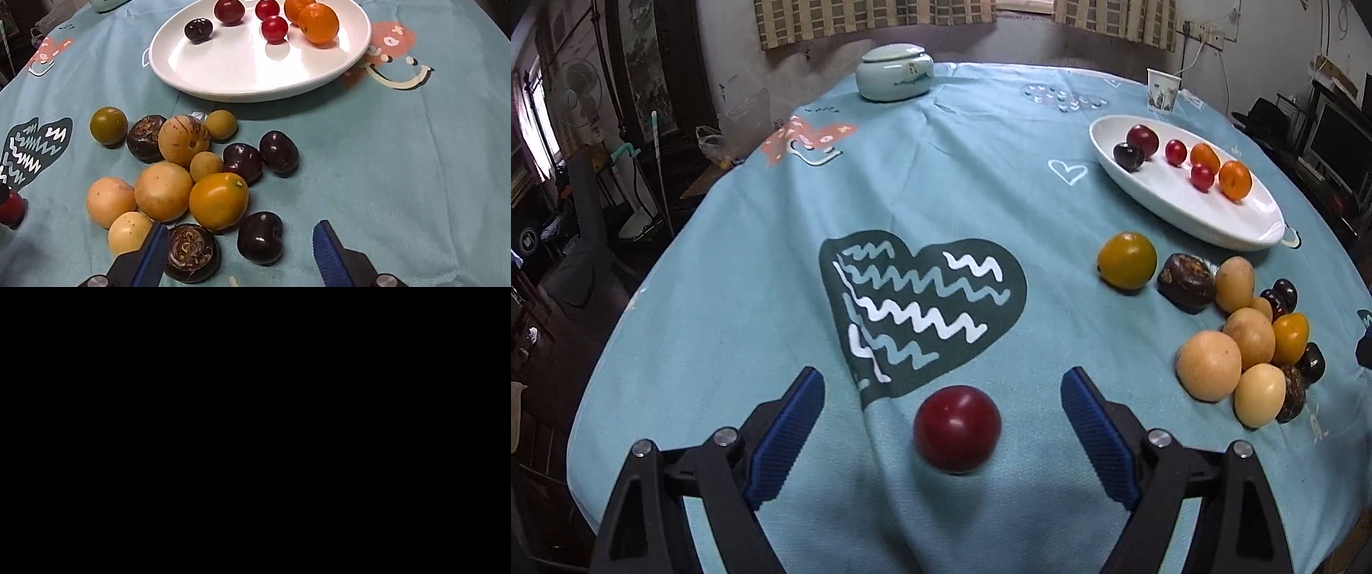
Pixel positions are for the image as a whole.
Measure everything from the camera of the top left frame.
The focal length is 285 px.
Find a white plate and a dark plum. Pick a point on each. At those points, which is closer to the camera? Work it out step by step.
White plate: at (228, 69), depth ~ 29.9 cm
Dark plum: at (260, 236), depth ~ 16.7 cm
Compare the depths: 16.7 < 29.9
Closer: dark plum
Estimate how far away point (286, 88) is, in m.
0.22
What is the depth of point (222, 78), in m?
0.29
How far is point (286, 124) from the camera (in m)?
0.24
